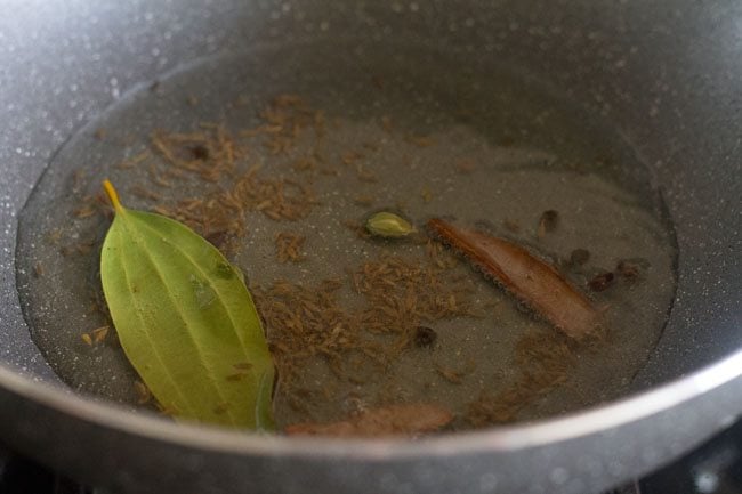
Check whether the width of the whole spice located at <184, 320> is under 1cm. Yes or no? No
